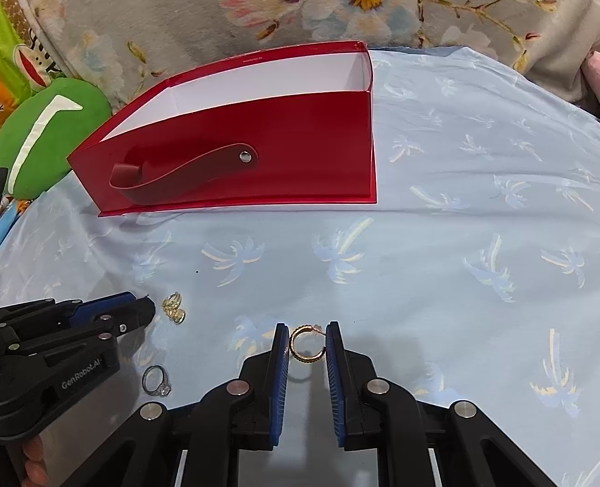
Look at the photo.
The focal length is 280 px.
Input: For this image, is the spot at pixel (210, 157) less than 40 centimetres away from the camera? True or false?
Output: true
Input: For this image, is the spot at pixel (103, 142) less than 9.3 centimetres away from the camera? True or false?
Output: false
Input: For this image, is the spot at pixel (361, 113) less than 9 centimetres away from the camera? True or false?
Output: false
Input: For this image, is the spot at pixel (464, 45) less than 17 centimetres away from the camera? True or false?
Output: false
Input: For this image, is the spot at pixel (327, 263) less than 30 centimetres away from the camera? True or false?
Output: true
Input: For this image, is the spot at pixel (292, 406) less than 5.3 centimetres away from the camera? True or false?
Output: false
